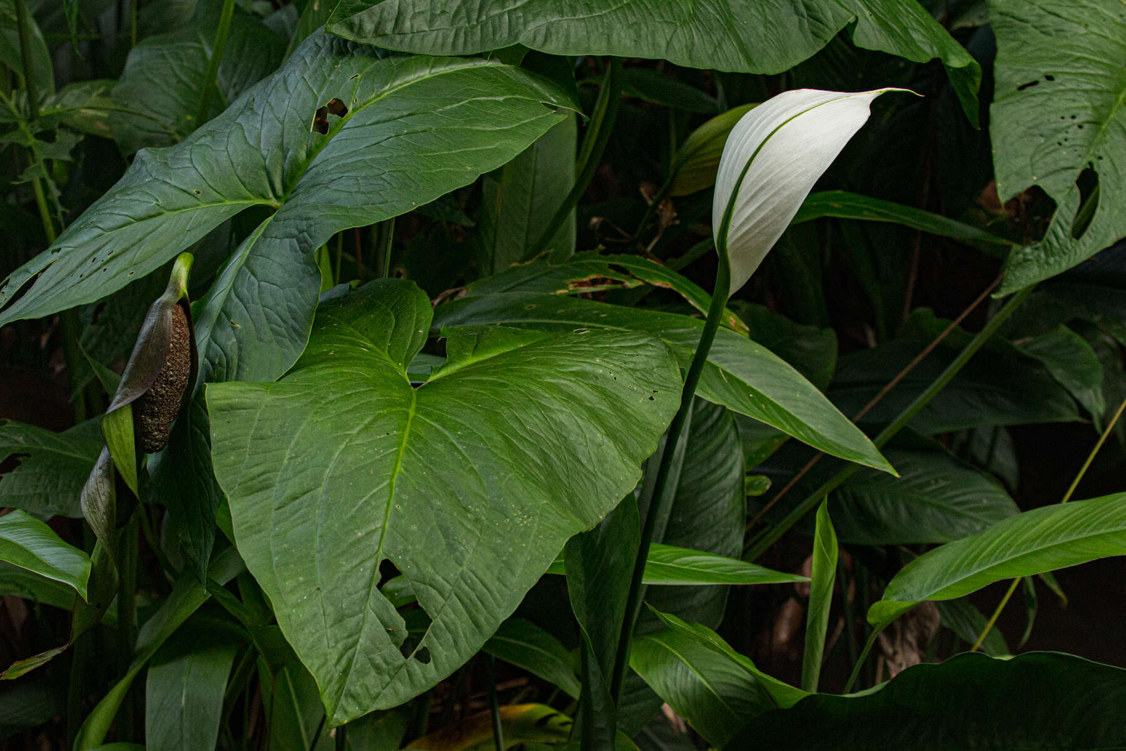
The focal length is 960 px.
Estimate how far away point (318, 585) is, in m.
0.445
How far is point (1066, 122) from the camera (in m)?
0.760
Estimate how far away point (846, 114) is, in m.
0.479
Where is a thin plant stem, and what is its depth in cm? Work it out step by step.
Location: (668, 460)
Endpoints: (613, 700), (729, 207)
Span in pixels = sqrt((729 - 613)**2 + (700 - 207)**2) = 506 px
Actual span ~ 31.0 cm
Distance = focal length * actual span / span in pixels = 960 * 31.0 / 506 = 58.8 cm
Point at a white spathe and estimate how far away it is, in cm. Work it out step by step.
Location: (779, 166)
Endpoints: (732, 291), (831, 91)
Span in pixels = sqrt((831 - 732)**2 + (291 - 91)**2) = 223 px
Actual span ~ 11.3 cm
Distance = focal length * actual span / span in pixels = 960 * 11.3 / 223 = 48.6 cm
